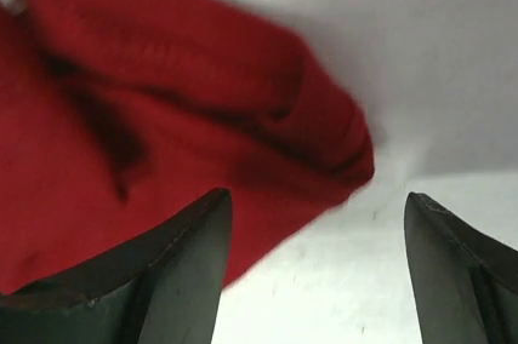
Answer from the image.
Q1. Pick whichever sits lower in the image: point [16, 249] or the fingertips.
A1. Point [16, 249]

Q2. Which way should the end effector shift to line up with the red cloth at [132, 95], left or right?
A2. left

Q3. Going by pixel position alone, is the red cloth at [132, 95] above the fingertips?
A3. Yes

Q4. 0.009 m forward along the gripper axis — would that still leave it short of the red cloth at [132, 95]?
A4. Yes

